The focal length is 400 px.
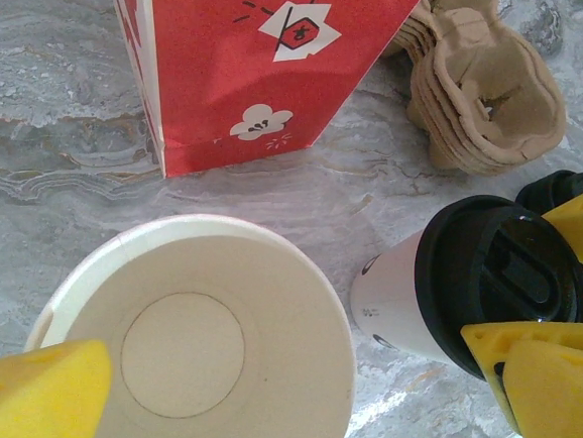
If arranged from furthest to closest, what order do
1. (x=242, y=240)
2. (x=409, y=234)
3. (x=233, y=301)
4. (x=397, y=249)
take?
(x=409, y=234) → (x=397, y=249) → (x=233, y=301) → (x=242, y=240)

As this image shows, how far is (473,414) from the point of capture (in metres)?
0.282

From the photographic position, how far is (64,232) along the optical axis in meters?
0.236

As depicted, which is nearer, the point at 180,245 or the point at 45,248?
the point at 180,245

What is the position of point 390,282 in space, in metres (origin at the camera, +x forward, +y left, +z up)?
(0.214, -0.054, -0.034)

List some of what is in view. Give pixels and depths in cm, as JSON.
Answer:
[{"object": "takeout coffee", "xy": [498, 274], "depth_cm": 17.3}, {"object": "red paper bag", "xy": [246, 62], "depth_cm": 16.7}, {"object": "open paper cup", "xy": [191, 344], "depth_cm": 20.6}]

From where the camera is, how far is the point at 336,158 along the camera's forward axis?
30.3 centimetres

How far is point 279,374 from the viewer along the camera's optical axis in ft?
0.529

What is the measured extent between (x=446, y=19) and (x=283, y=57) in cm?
17.3

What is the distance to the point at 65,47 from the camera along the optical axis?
0.264 m

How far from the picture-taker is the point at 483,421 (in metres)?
0.283

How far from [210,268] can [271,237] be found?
5.5 centimetres

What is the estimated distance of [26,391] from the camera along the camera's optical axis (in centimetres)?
6.9

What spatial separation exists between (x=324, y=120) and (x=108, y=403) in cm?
19.3

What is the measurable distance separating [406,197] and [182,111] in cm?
19.4

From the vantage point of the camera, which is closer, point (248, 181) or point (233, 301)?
point (233, 301)

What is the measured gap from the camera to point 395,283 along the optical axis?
0.680 feet

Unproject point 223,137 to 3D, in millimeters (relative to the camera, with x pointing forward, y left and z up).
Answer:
(228, 39, 47)
